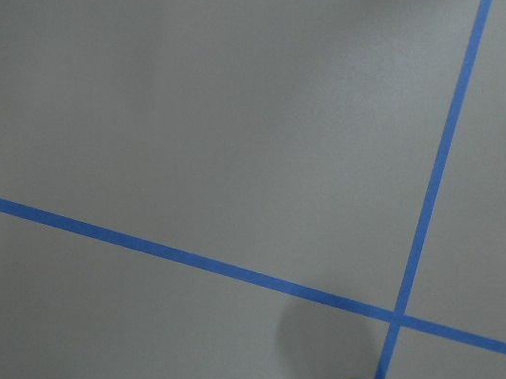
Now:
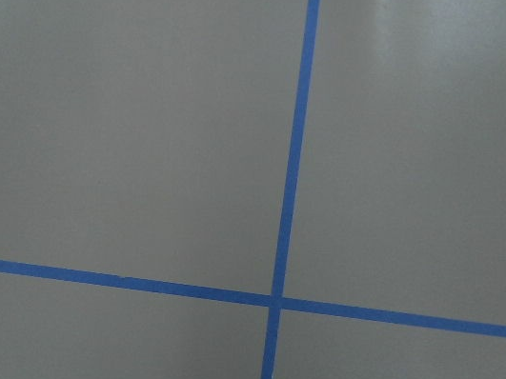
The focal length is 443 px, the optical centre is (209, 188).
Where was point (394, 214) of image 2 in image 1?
[73, 108]
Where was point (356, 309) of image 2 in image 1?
[12, 204]
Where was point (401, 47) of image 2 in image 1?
out of view
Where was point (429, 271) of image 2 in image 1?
[102, 177]
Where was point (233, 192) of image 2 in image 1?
out of view
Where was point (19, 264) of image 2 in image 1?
out of view
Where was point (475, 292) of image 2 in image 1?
[151, 209]
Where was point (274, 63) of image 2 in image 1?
out of view
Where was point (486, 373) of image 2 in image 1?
[148, 297]
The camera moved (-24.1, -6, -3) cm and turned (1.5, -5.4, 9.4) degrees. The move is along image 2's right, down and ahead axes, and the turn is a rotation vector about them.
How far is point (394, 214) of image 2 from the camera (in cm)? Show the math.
In image 1: (73, 108)
Lens distortion: small
With the camera's turn undone = (73, 108) rotated by (-1.5, 5.4, -9.4) degrees = (108, 141)
Shift in x = 108 − 394 = -286 px
Pixels from centre = 108 − 209 = -101 px
Depth = (focal length × move right − pixels from centre × move ahead) ÷ shift = (443 × (-24.1) − (-101) × (-3)) ÷ (-286) = (-10676.3 − 303) ÷ (-286) = -10979.3 ÷ (-286) = 38.4 cm
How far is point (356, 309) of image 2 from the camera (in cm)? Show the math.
In image 1: (12, 204)
Lens distortion: small
With the camera's turn undone = (12, 204) rotated by (-1.5, 5.4, -9.4) degrees = (66, 242)
Shift in x = 66 − 356 = -290 px
Pixels from centre = 66 − 209 = -143 px
Depth = (focal length × move right − pixels from centre × move ahead) ÷ shift = (443 × (-24.1) − (-143) × (-3)) ÷ (-290) = (-10676.3 − 429) ÷ (-290) = -11105.3 ÷ (-290) = 38.3 cm
